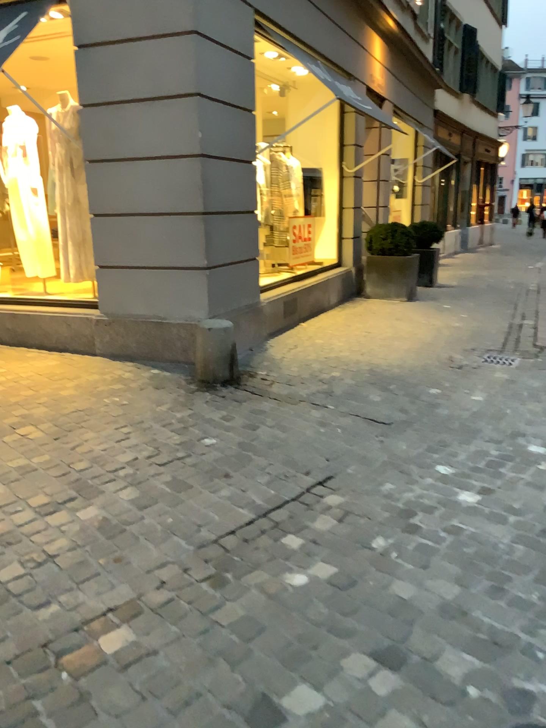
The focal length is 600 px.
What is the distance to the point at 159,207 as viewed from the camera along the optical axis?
15.0ft

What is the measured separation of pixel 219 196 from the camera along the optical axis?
467 cm

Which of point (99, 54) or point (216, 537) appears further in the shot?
point (99, 54)

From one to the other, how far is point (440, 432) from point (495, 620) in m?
1.68

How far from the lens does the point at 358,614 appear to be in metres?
1.91

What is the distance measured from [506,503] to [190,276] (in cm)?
292

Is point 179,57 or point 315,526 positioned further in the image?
point 179,57

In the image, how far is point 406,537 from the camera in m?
2.38

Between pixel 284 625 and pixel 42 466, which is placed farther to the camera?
pixel 42 466

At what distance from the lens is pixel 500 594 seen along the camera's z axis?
6.56 feet

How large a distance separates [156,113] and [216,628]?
373 cm

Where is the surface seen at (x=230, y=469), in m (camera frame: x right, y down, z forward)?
(-0.21, 0.57, 3.04)

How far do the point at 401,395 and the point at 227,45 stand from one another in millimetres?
2894

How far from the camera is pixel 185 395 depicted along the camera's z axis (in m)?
4.12

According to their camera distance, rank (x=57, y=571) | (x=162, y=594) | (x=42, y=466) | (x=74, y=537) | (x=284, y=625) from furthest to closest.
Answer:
(x=42, y=466) > (x=74, y=537) > (x=57, y=571) > (x=162, y=594) > (x=284, y=625)

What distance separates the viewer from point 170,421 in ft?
12.0

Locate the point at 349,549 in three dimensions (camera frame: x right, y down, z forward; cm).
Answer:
(30, 74, 231)

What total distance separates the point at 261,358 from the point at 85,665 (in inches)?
133

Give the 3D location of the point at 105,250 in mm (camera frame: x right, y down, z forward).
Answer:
(-1340, -850, 4840)

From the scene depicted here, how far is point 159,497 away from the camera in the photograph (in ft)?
8.99

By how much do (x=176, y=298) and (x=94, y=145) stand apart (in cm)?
133

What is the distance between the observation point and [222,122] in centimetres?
457

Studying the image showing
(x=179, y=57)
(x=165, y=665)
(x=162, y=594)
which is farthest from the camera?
(x=179, y=57)
